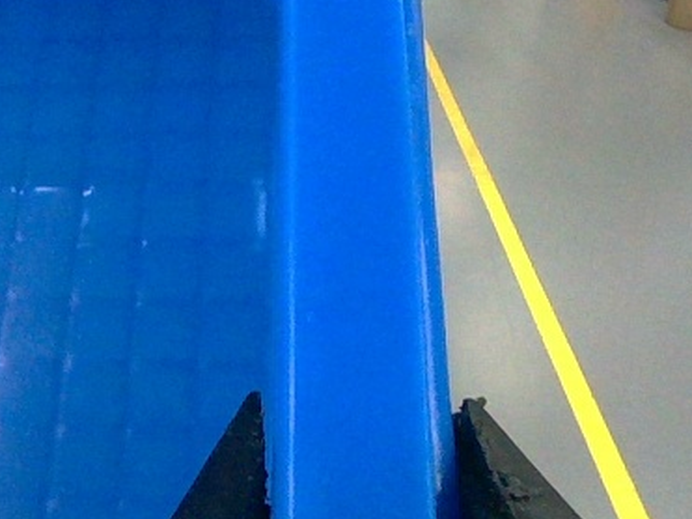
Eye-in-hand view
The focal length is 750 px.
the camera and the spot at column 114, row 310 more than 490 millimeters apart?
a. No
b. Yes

a

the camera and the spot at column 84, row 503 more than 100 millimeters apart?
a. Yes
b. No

a

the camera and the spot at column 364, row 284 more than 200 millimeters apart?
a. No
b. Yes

a

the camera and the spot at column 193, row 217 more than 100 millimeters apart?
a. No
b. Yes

b

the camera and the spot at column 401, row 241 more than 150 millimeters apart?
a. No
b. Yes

a

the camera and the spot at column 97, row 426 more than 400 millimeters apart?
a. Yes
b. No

b

